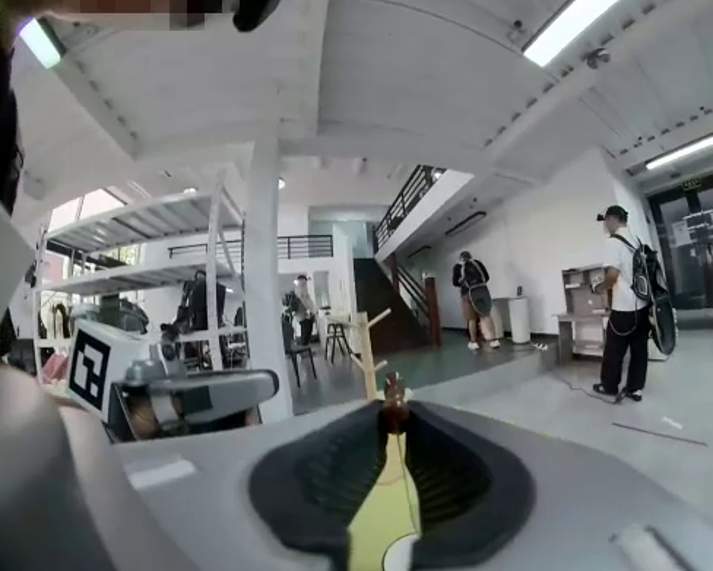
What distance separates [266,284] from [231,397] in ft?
5.780

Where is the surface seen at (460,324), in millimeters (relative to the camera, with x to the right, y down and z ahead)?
(2642, 1015, 5130)

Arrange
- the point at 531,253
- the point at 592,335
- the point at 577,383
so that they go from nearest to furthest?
1. the point at 577,383
2. the point at 592,335
3. the point at 531,253

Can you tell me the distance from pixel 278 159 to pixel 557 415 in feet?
11.625

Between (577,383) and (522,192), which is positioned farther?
(522,192)

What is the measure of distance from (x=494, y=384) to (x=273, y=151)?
11.103ft

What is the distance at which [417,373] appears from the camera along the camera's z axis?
241.7cm

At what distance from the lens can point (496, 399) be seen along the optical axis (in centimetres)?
189.4

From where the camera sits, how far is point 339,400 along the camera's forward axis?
6.610 ft

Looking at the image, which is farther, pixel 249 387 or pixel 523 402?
pixel 523 402

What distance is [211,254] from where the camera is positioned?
125.9 centimetres

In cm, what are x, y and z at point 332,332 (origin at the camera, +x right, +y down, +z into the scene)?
(-48.9, 92.1, 434.7)

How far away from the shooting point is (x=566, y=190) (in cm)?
221.4

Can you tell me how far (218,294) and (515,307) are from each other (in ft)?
12.555

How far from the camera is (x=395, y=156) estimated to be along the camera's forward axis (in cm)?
226.2

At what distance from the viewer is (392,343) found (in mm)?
4043

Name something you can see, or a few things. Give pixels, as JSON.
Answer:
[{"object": "cup", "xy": [399, 562]}, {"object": "spoon", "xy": [392, 419]}]

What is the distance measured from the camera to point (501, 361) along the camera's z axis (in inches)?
87.18
